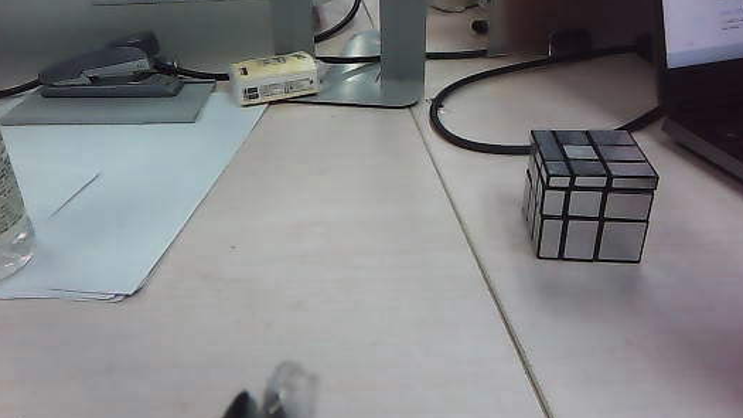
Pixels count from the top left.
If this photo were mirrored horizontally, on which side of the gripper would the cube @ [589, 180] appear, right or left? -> left
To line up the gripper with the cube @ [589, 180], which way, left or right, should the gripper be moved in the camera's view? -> right
